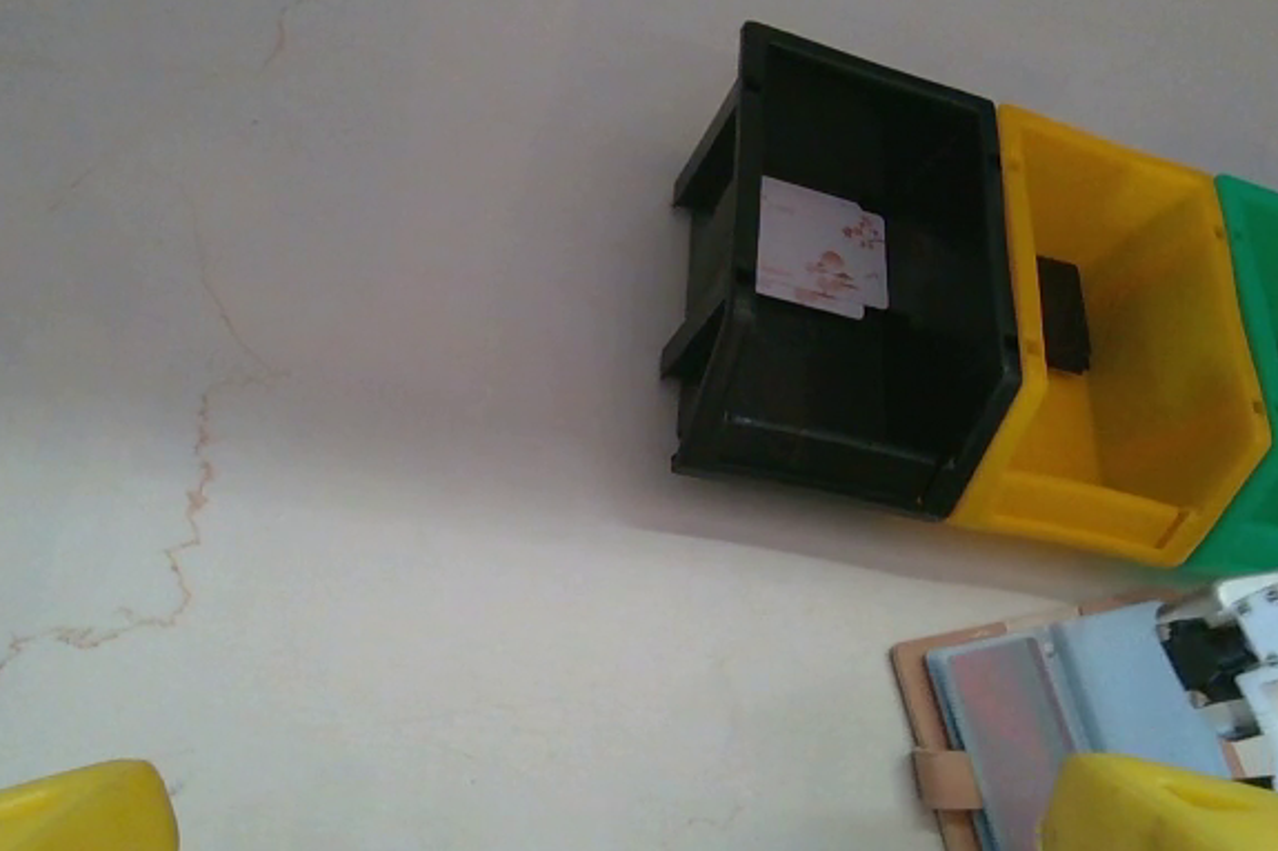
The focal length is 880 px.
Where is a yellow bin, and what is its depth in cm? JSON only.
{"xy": [1121, 456], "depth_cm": 41.5}
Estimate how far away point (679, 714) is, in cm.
32.9
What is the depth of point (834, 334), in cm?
40.2
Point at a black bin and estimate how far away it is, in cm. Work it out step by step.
Position in the image: (881, 409)
Edge pixels: (811, 486), (886, 68)
Size in the image = √((886 − 811)² + (486 − 68)²) = 425 px
True size ≈ 18.1 cm
Depth = focal length × true size ÷ size in the image = 880 × 18.1 ÷ 425 = 37.5 cm
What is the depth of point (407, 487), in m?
0.329
